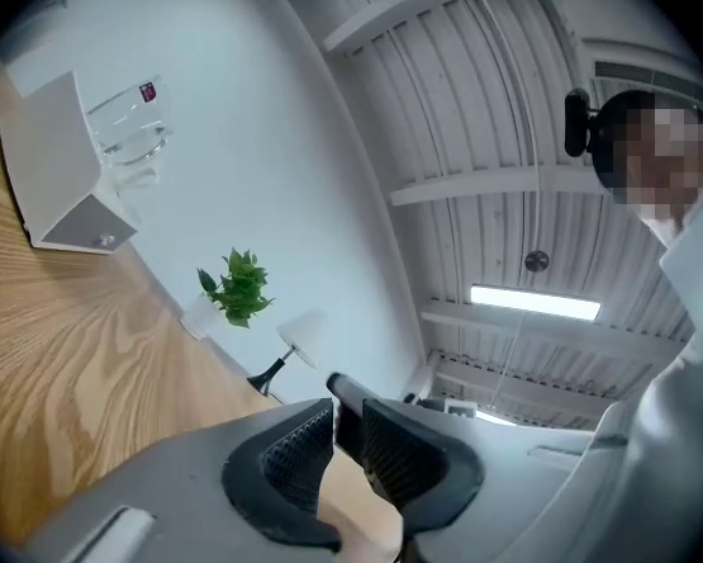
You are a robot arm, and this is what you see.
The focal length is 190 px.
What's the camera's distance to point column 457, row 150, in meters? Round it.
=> 1.48 m
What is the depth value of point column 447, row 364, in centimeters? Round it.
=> 312 cm
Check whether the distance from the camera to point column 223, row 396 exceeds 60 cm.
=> Nope
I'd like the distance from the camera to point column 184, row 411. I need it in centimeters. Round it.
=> 13 cm
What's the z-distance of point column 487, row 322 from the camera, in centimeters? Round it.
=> 213 cm
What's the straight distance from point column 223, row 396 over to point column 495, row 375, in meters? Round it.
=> 3.85 m
